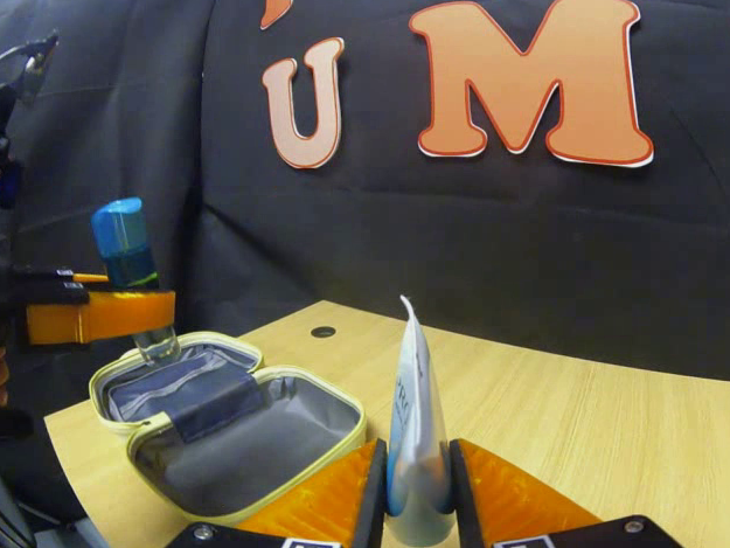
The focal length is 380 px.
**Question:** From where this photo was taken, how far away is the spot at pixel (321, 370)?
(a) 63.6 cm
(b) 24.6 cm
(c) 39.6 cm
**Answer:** a

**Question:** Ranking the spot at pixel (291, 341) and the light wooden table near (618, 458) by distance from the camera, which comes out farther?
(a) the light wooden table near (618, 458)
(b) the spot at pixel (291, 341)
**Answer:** b

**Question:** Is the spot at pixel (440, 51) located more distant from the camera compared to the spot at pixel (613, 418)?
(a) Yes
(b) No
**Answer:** a

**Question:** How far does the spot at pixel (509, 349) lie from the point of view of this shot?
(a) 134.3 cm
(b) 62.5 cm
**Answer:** b

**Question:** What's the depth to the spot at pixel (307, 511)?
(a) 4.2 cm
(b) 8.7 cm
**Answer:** b

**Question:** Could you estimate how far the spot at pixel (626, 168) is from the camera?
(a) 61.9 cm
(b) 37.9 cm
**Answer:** b

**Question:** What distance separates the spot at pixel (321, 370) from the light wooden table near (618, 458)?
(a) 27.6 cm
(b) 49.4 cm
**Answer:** b

